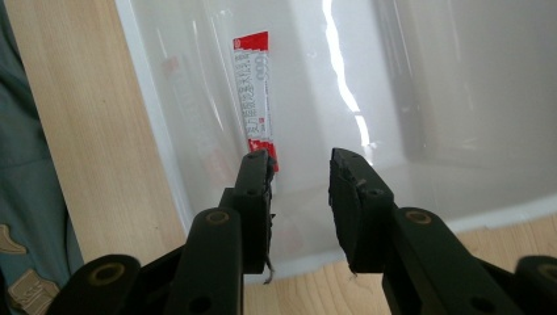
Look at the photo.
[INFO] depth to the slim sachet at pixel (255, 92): 242 mm
